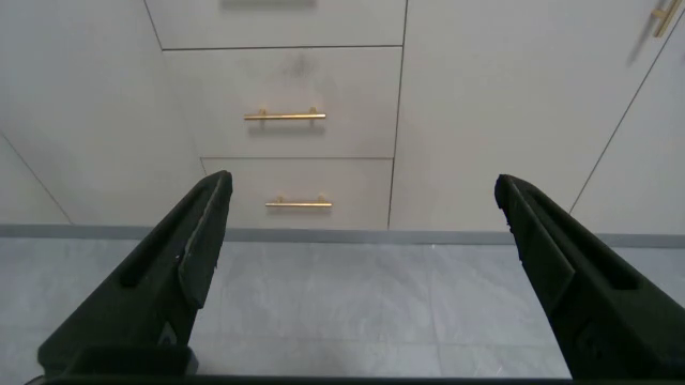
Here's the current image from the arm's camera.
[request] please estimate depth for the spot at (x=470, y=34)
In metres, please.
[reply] 0.572
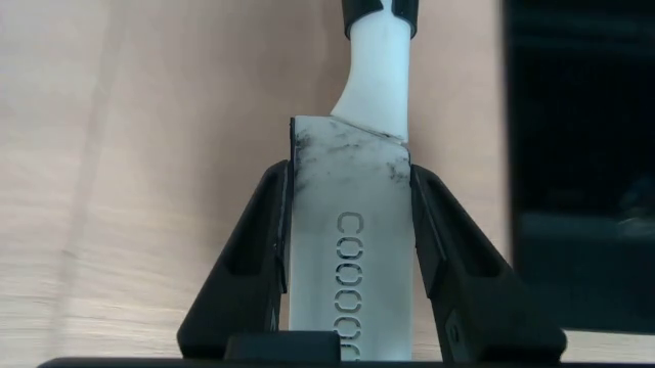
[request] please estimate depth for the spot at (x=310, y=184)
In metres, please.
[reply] 0.120
